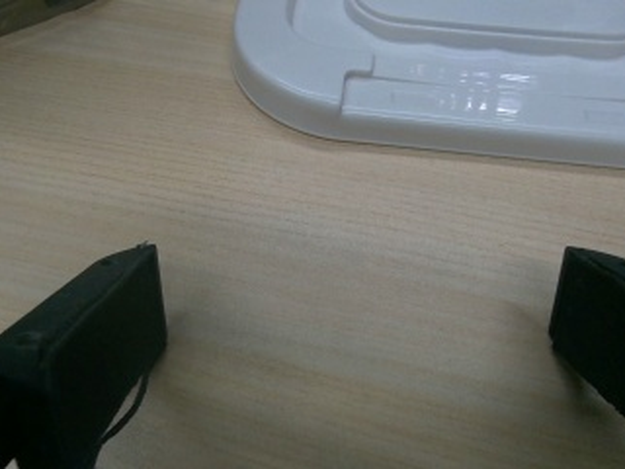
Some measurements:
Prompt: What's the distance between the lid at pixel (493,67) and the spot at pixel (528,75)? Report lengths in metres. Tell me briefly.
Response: The distance is about 0.010 m.

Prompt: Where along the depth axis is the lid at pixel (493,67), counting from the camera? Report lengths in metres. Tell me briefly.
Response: It's about 0.125 m away.

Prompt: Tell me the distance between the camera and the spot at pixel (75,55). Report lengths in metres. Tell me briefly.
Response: I'd estimate 0.143 m.

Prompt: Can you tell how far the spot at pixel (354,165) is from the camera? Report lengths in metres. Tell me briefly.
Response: Approximately 0.120 m.

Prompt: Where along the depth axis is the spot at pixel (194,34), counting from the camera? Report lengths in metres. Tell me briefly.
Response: The depth is 0.147 m.

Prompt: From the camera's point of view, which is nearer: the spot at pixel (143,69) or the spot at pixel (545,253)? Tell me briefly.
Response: The spot at pixel (545,253) is in front.

